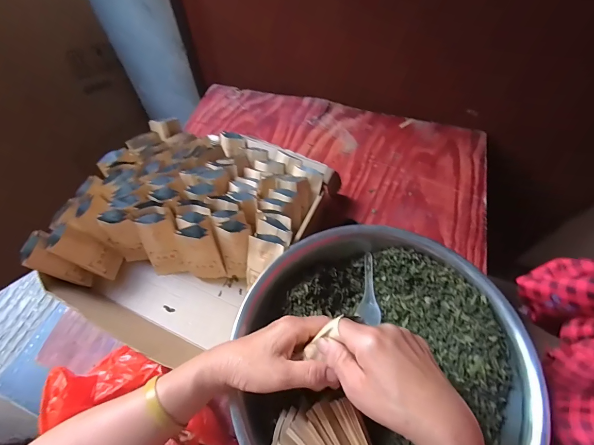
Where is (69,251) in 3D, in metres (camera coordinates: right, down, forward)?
(-0.313, 0.039, 0.446)

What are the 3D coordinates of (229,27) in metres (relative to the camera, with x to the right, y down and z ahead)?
(-0.143, -0.411, 0.683)

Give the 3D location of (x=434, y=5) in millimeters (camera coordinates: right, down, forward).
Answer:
(289, -455, 679)

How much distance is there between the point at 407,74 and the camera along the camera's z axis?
2.400 ft

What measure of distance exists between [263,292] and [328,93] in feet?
1.818

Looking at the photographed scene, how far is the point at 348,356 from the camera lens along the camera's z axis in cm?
28.7

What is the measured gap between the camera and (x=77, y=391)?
374 millimetres

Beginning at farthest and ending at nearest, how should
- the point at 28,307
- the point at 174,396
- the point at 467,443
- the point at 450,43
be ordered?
the point at 28,307, the point at 450,43, the point at 174,396, the point at 467,443

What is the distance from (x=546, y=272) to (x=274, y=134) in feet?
1.693

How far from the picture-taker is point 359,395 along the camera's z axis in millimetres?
261

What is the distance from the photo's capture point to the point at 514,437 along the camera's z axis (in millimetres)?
341

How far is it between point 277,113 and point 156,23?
1.246 feet

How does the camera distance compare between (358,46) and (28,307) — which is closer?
(358,46)

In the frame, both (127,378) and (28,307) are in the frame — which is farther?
(28,307)

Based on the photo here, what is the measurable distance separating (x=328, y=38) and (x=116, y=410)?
30.33 inches

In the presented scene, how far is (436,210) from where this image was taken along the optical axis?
571 mm

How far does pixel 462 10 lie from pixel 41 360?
37.51 inches

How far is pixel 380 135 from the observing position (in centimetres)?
66.0

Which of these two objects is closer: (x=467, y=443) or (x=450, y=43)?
(x=467, y=443)

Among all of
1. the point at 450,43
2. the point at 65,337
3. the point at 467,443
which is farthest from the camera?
the point at 450,43

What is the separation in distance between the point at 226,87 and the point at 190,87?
169 millimetres

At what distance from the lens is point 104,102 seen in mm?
936

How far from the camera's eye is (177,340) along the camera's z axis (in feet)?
1.439
